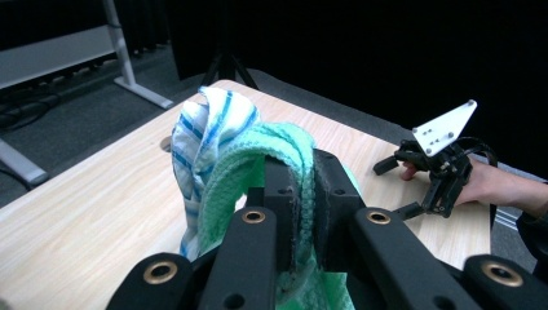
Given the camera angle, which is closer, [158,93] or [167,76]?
[158,93]

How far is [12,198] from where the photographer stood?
1.115 metres

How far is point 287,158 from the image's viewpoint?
0.098 m

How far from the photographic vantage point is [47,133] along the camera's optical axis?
1.421m

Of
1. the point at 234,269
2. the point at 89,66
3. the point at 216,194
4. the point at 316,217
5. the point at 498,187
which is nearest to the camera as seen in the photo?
the point at 234,269

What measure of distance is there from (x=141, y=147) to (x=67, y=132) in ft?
4.188

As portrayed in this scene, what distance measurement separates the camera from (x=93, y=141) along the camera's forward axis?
140.9 centimetres

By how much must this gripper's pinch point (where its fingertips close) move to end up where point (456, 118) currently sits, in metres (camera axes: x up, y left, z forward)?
(0.055, -0.226, 0.245)

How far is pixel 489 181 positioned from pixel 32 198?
2.132 feet

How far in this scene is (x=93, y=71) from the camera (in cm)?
187.8

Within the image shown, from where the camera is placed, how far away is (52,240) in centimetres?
34.7

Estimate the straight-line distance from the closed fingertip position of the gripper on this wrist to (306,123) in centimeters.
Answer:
47.6

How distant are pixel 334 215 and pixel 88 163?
0.483 m

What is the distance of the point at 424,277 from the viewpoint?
5.2 cm

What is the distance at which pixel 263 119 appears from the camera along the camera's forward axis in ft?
1.892

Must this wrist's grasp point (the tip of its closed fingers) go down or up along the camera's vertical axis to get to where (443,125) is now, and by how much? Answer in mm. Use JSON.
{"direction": "up", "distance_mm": 46}

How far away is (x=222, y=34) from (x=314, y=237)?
1613mm

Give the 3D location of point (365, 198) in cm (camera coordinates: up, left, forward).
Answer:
(-6.9, -14.6, 44.9)

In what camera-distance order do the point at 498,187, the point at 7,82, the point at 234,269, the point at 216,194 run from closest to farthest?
the point at 234,269, the point at 216,194, the point at 498,187, the point at 7,82

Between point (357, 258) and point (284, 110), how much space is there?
0.547m

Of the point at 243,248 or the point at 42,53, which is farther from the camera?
the point at 42,53

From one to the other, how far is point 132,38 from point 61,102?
697mm

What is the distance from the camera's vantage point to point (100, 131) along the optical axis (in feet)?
4.808

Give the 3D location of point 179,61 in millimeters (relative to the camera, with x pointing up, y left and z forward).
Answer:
(533, 540, 1587)

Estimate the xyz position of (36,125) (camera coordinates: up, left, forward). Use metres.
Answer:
(0.153, 1.243, 1.456)

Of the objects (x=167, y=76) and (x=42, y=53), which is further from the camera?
(x=167, y=76)

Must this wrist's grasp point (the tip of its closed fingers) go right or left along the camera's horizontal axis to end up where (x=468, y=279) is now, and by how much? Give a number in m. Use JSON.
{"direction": "right", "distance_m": 0.030}
